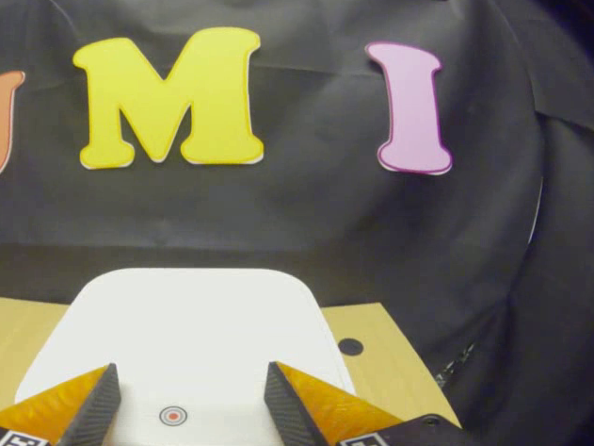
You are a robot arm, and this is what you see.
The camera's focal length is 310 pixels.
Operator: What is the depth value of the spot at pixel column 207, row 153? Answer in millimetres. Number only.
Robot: 514
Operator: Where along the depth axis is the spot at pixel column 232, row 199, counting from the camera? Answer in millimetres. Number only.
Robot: 550
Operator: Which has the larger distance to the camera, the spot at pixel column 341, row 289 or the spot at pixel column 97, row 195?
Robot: spot at pixel column 341, row 289
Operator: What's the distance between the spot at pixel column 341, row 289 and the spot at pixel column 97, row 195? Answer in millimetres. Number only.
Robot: 565
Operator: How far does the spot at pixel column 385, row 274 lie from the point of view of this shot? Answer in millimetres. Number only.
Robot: 674
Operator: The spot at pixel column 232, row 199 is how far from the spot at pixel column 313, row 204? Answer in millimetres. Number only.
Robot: 154
